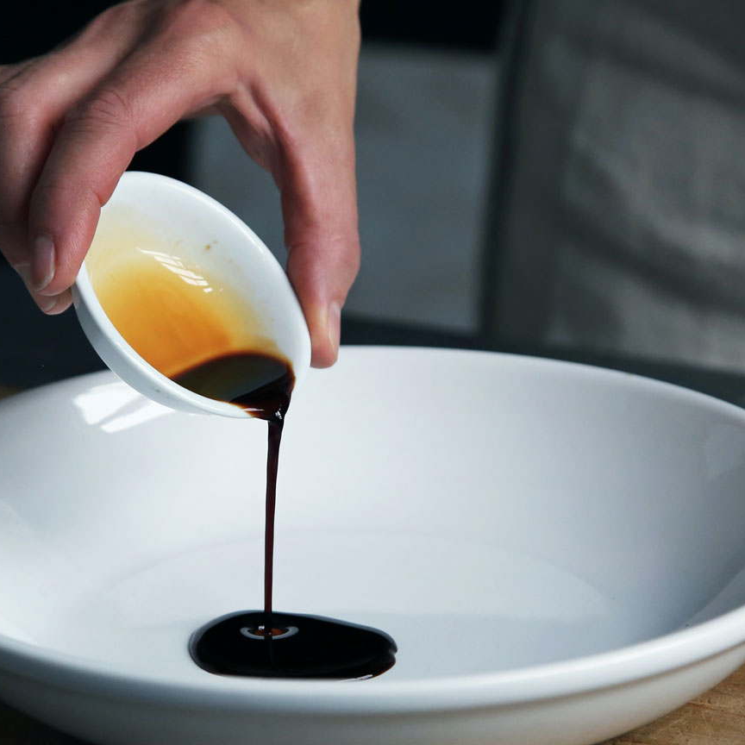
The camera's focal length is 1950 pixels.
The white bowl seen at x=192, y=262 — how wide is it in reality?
7.2 centimetres wide.

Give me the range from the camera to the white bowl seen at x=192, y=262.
About 54.6 centimetres from the camera.

